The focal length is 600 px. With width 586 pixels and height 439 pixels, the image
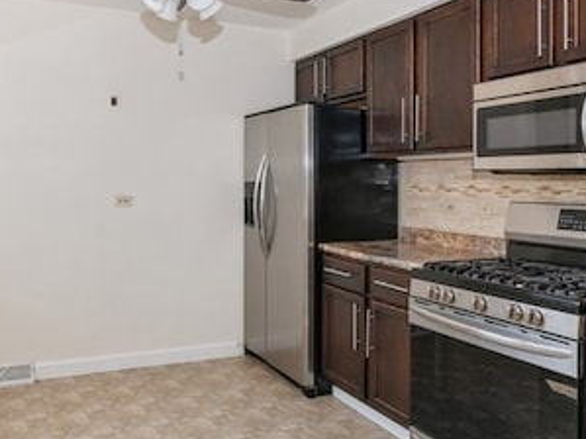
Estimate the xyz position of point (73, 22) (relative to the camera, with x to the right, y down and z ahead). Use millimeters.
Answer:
(-1517, -1360, 3946)

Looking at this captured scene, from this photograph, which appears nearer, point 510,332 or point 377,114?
point 510,332

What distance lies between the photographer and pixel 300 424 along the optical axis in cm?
347

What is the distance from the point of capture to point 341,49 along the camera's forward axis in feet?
13.5

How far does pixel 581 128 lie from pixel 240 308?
9.39ft

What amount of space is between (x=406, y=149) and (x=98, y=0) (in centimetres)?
224

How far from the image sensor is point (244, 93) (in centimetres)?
457

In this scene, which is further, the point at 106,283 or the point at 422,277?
the point at 106,283

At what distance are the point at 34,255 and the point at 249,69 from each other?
208 cm

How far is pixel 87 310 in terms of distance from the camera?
162 inches

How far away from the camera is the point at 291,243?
3996 millimetres

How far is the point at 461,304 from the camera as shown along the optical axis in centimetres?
263

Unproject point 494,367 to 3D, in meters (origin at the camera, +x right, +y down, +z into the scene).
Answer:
(0.77, 0.56, 2.49)

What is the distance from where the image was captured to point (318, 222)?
384 cm

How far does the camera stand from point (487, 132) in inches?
117

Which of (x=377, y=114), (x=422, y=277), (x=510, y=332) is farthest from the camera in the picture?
(x=377, y=114)

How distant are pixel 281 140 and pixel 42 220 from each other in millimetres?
1701

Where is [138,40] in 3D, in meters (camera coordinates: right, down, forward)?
(-1.12, -1.29, 4.17)

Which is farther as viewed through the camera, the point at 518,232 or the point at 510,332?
the point at 518,232

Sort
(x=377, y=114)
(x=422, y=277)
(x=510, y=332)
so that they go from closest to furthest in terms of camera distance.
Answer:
1. (x=510, y=332)
2. (x=422, y=277)
3. (x=377, y=114)

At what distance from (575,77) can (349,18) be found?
178 centimetres

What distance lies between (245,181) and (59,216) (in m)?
1.37

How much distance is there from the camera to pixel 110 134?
4.13m
